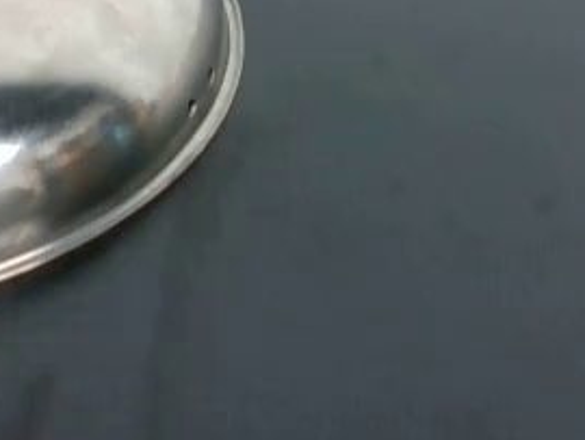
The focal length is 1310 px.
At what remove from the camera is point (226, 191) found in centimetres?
33.2

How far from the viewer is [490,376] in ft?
0.974

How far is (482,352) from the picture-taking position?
301 millimetres

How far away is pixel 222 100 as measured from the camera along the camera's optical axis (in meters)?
0.362

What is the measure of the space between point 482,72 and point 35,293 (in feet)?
0.480

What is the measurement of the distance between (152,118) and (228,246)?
0.041 metres

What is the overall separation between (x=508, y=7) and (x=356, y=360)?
15.2 cm

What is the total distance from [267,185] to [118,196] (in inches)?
1.50

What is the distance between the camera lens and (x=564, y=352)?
0.997 ft

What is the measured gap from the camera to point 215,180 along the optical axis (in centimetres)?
33.5

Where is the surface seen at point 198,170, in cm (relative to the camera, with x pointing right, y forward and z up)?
(-2.4, 34.0, 1.3)

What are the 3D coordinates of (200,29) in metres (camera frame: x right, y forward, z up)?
(-0.025, 0.361, 0.053)

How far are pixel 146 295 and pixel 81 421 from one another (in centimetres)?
3.6

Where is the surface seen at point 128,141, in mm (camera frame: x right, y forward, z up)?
(-41, 330, 20)

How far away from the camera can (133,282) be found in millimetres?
309

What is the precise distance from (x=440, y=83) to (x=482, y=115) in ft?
0.055

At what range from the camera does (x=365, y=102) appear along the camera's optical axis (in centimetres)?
36.2

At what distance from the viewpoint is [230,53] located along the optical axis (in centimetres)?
38.0
